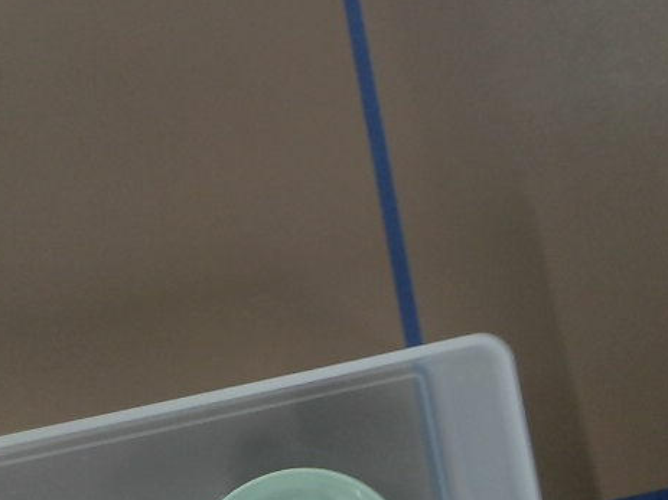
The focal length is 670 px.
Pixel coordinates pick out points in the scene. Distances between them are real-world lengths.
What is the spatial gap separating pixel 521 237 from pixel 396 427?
0.433 ft

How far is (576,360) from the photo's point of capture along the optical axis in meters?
0.388

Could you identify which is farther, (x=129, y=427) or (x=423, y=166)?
(x=423, y=166)

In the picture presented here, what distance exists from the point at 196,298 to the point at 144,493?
107mm

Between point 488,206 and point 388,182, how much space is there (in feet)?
0.197

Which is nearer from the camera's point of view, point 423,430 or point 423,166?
point 423,430

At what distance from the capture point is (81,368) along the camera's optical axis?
357 millimetres

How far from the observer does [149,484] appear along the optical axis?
1.149ft

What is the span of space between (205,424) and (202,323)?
55mm

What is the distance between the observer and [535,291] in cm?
39.2

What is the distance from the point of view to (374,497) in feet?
1.145

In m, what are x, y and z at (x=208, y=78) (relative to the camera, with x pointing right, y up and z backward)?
(-0.073, 0.100, -0.392)

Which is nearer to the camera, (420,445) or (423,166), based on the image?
(420,445)

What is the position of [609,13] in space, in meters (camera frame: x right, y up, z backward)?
(0.171, 0.147, -0.427)

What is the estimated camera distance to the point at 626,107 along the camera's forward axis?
0.417 meters

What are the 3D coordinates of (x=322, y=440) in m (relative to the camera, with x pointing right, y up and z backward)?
(-0.006, -0.104, -0.364)

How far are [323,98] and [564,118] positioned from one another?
0.478 feet

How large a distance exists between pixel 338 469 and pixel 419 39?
255 mm

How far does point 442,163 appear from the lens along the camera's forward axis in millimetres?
399

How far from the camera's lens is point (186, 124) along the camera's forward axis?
38.6 cm

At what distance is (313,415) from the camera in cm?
36.5
